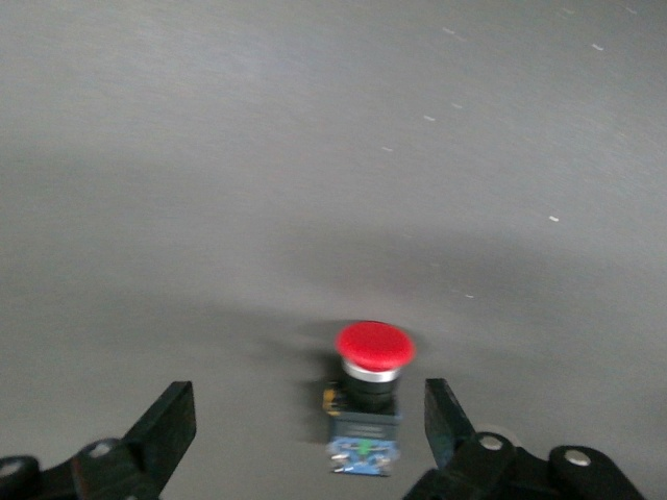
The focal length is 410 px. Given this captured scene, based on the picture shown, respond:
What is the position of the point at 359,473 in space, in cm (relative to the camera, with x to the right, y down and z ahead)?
(1.2, 11.8, 21.7)

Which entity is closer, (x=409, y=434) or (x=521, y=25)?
(x=521, y=25)

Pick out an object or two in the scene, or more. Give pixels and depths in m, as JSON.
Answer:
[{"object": "red button", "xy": [369, 391], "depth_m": 0.203}]

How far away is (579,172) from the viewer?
0.20 metres

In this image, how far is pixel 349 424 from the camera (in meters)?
0.21

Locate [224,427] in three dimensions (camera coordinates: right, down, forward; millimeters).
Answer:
(-68, 105, 243)

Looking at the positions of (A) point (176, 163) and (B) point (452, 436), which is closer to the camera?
(B) point (452, 436)

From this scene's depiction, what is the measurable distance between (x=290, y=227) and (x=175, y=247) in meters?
0.06

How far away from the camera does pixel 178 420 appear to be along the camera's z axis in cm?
13.7

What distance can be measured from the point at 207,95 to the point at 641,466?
32.8cm

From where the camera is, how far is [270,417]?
0.24 m

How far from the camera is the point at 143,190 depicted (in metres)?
0.21

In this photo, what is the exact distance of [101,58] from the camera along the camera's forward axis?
19.1cm

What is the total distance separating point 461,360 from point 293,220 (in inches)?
4.86

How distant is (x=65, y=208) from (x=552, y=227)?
25.5 cm

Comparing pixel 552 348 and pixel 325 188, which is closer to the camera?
pixel 325 188

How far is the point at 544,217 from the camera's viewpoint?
20.8cm

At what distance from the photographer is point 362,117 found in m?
0.20
